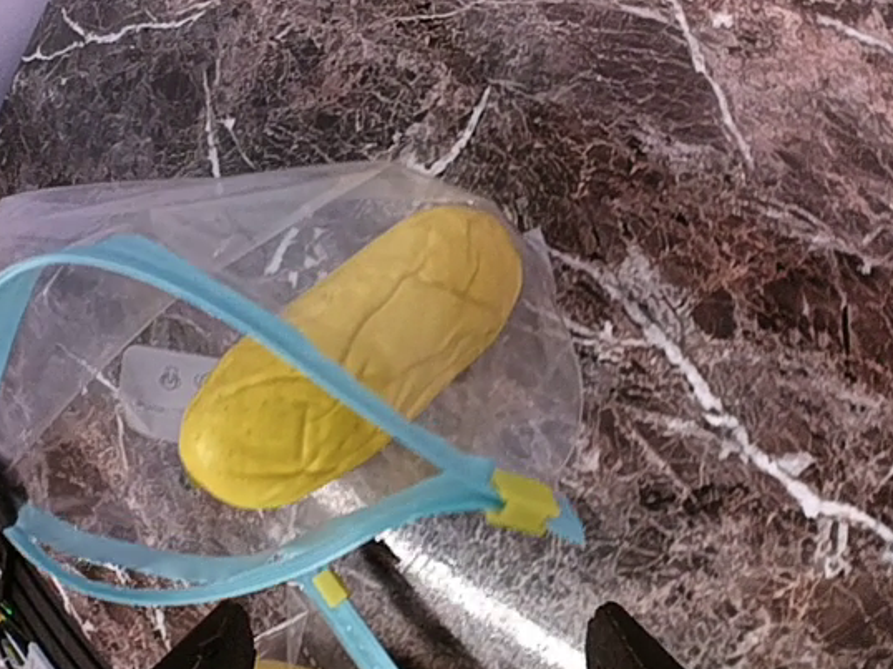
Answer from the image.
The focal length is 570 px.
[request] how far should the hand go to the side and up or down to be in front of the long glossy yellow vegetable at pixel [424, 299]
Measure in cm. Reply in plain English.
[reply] I'd say 0.1 cm right and 3.4 cm up.
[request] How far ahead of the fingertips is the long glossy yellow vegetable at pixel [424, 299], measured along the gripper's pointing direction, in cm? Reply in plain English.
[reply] The long glossy yellow vegetable at pixel [424, 299]: 7.8 cm.
